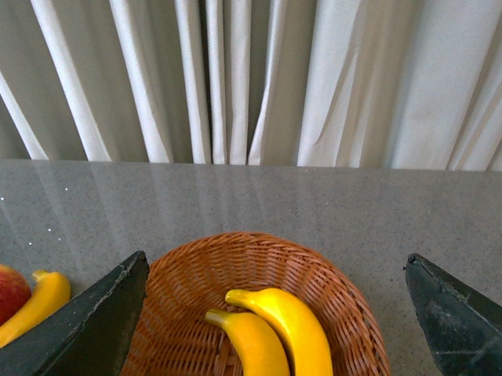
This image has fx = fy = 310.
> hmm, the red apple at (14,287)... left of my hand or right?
left
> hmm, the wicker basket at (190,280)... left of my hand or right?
left
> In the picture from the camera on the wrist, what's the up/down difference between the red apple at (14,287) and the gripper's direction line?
down 0.179 metres
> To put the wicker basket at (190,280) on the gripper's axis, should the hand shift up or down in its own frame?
down
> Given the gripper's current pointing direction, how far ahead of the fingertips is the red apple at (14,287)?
0.152 metres
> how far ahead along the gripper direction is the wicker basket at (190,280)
0.170 metres
